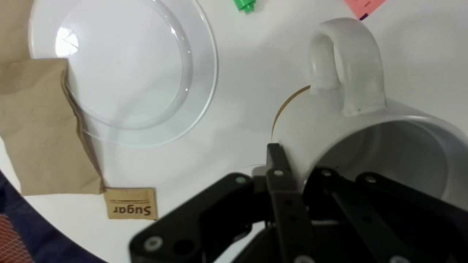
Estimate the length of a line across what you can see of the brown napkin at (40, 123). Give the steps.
Actual size: about 15.9 cm
Edges: (22, 60), (61, 192)
Apparent size = sqrt((61 - 22)^2 + (192 - 60)^2) = 138 px
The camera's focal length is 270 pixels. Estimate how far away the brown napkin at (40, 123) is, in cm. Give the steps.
Depth = focal length * actual size / apparent size = 270 * 15.9 / 138 = 31.1 cm
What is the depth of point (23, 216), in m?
0.631
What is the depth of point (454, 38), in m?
0.246
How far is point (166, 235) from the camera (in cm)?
8.7
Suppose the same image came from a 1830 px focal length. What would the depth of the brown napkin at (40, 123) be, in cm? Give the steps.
Depth = focal length * actual size / apparent size = 1830 * 15.9 / 138 = 210.8 cm
